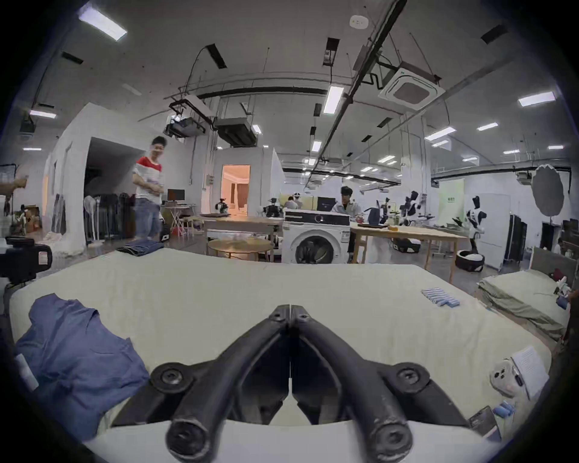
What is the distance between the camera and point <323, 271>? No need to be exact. 3 ft
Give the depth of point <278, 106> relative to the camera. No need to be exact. 20 ft
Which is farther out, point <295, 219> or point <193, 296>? point <295, 219>
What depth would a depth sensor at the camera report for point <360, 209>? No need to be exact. 9 ft
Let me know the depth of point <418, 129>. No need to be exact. 16 ft
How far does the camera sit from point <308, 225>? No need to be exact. 5 ft
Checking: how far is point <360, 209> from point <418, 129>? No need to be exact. 20 ft
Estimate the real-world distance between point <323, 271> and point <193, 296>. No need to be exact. 2 ft
